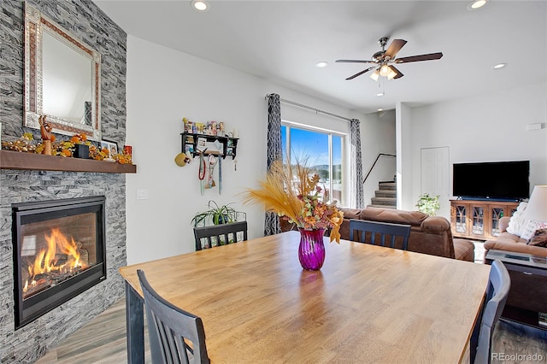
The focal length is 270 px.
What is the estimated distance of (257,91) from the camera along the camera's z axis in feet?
14.4

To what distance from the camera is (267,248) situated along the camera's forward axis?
76.0 inches

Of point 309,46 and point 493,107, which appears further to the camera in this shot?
point 493,107

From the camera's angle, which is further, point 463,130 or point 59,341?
point 463,130

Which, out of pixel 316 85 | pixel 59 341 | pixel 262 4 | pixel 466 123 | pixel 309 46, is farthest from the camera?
pixel 466 123

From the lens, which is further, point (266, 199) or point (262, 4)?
point (262, 4)

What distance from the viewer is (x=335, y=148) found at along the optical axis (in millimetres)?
6324

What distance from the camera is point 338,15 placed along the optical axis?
8.79 feet

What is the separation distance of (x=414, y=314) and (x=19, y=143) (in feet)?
7.75

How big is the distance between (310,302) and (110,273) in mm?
2446

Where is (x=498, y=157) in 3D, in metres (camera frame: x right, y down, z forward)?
(4.40, -0.48, 5.37)

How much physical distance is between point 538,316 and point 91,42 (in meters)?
4.37

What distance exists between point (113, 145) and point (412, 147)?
6136mm

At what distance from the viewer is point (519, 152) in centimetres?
514

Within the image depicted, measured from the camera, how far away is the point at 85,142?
235cm

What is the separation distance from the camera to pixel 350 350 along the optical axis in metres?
0.80

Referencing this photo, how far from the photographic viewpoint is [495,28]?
294cm

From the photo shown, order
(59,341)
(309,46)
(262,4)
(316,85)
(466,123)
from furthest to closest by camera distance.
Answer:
(466,123) → (316,85) → (309,46) → (262,4) → (59,341)

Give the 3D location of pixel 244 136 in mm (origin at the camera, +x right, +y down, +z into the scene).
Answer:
(-447, -693, 4168)

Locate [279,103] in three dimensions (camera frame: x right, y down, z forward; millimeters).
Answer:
(105, -1285, 4516)

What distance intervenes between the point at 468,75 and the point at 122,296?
5.72 m

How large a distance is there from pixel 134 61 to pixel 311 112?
329cm

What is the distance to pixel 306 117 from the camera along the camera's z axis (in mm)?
5305
